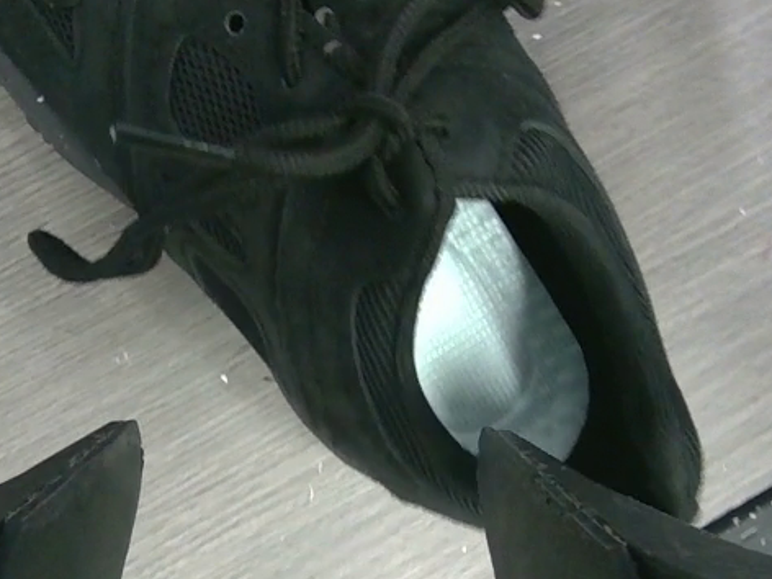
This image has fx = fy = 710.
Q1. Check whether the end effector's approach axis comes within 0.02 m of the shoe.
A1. Nope.

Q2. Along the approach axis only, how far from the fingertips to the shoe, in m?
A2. 0.039

